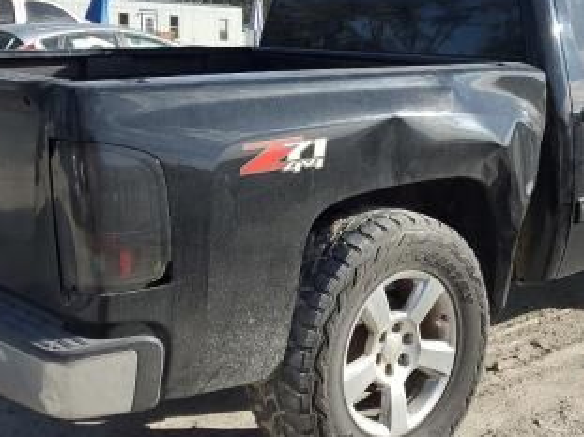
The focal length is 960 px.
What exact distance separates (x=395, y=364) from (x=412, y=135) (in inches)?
31.6

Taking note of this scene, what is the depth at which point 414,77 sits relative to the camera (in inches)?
127

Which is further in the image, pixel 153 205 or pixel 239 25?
pixel 239 25

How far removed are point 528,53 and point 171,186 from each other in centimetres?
181

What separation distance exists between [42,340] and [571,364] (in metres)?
2.77

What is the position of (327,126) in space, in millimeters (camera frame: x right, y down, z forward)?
(111, -285, 2972)

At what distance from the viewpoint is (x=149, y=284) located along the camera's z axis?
2701mm

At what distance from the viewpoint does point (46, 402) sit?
2.65m

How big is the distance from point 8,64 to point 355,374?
2.34 metres

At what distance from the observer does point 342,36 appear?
15.2 feet

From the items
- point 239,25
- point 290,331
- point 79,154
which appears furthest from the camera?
point 239,25

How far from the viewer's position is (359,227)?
10.2 feet

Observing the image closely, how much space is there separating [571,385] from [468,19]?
1.71m

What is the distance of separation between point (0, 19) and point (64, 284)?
45.7 ft

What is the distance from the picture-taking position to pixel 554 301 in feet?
18.4

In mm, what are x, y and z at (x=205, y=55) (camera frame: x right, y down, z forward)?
(-443, -846, 5009)

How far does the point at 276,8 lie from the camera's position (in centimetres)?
502

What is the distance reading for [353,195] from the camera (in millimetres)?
3154

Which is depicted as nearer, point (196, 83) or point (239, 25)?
point (196, 83)

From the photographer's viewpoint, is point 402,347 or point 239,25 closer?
point 402,347

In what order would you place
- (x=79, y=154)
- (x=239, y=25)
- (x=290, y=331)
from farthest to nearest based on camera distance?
(x=239, y=25) → (x=290, y=331) → (x=79, y=154)

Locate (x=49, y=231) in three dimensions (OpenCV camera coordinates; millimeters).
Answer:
(-655, 33, 2709)

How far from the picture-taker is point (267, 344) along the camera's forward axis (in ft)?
9.72
